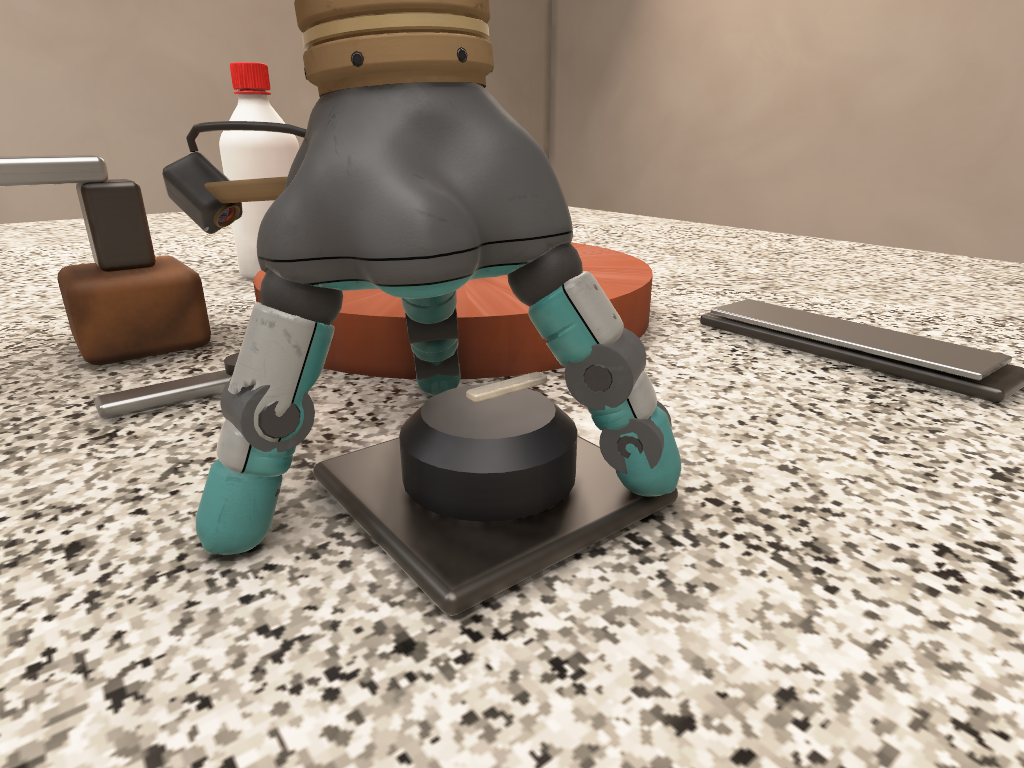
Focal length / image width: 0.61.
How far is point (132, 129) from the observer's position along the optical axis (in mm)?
1960

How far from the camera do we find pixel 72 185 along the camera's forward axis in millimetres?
1909

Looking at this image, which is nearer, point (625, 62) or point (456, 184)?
point (456, 184)

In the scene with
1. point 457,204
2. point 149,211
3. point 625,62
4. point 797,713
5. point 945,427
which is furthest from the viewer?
point 625,62

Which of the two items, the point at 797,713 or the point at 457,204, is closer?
the point at 797,713

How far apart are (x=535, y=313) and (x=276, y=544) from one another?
0.11 metres

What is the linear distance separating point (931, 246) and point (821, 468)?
1.94m

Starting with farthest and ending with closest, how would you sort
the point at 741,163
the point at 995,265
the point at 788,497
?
the point at 741,163 > the point at 995,265 > the point at 788,497

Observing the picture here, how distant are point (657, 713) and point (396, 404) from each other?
202mm

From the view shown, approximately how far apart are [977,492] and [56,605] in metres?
0.31

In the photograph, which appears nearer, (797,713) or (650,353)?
(797,713)

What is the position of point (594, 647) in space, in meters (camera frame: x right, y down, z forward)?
(0.022, 0.069, 0.166)

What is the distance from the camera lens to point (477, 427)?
8.34 inches

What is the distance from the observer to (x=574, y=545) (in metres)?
0.20

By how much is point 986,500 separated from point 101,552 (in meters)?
0.31

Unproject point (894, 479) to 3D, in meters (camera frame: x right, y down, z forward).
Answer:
(0.149, 0.037, 0.246)

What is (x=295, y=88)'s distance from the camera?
221.1cm

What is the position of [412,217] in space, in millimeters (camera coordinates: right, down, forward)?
(-27, -45, 171)

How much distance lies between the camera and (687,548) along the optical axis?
206 mm

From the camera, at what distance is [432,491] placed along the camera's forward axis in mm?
208

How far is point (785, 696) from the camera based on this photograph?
152 mm

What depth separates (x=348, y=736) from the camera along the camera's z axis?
0.14m

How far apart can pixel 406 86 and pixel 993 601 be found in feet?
0.74
